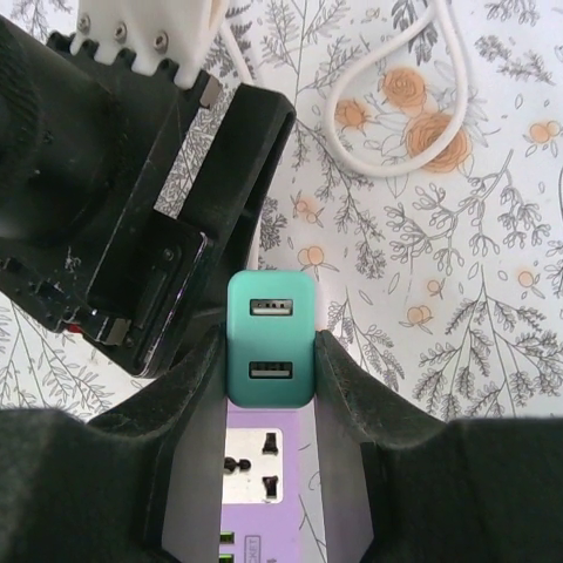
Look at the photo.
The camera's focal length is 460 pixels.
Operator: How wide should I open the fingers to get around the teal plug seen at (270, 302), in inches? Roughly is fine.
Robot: I'd estimate 1in.
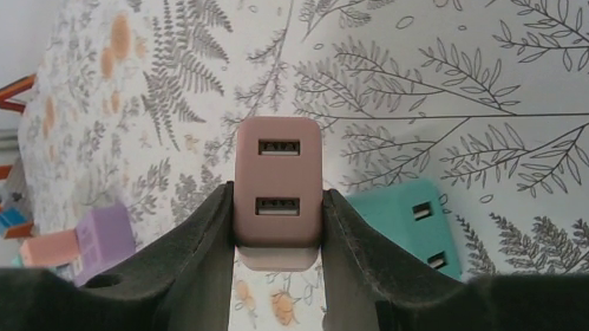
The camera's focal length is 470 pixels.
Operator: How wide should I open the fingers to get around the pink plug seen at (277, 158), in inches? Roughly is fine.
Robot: I'd estimate 1in.
